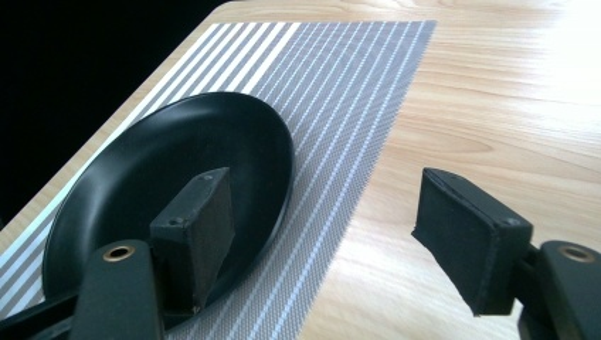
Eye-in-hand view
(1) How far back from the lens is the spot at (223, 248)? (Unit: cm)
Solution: Approx. 9.0 cm.
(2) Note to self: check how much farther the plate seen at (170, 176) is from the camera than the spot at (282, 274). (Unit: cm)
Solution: Approx. 7.9 cm.
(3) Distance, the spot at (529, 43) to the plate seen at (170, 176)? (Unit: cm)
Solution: Approx. 31.5 cm.
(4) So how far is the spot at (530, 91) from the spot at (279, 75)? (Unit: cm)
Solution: Approx. 21.2 cm.
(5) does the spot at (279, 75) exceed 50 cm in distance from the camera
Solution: No.
